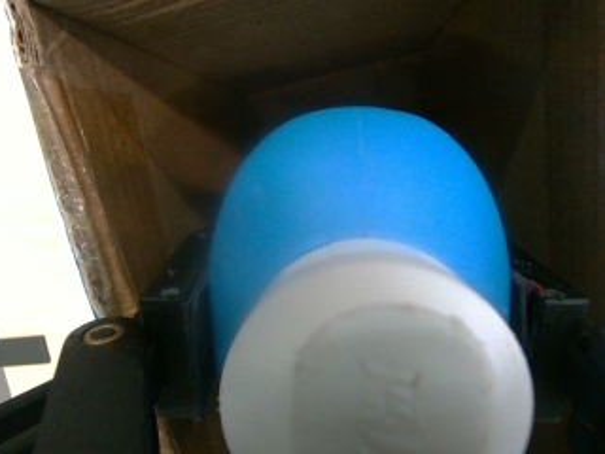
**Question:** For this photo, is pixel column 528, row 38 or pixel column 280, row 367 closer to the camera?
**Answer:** Pixel column 280, row 367.

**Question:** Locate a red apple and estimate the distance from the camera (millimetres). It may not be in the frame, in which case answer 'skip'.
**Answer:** skip

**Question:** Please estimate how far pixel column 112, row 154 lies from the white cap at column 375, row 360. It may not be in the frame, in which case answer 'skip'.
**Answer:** 67 mm.

